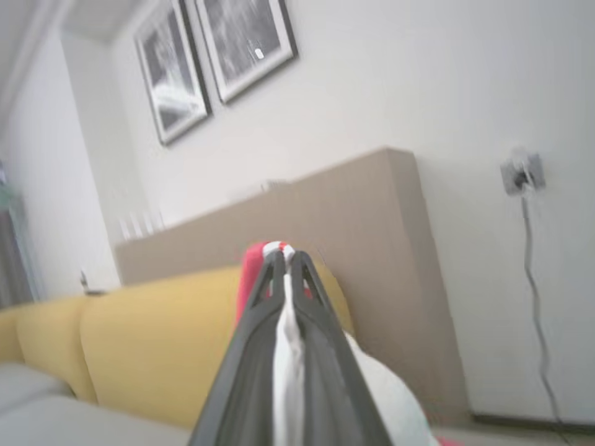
Q: distance between the socket at <520, 173> and the white wall at <385, 92>, in mm? Tell me briefly.
=> My estimate is 449 mm.
camera distance: the point at <101, 77> less than the socket at <520, 173>? Answer yes or no.
=> no
Now determine: the white wall at <385, 92> or the beige panel at <373, 247>, which is farther from the camera? Tell me briefly.
=> The white wall sits farther back.
What depth would a depth sensor at the camera report for the point at <79, 283>, in mm? Tell me briefly.
=> Depth: 1922 mm.
I want to know how far the yellow backrest at <150, 347> is from the camera. Give it in mm. Tell me briefly.
=> I'd say 854 mm.
The point at <23, 384> — depth, in mm? Tell me briefly.
=> The camera is 1269 mm from the point at <23, 384>.
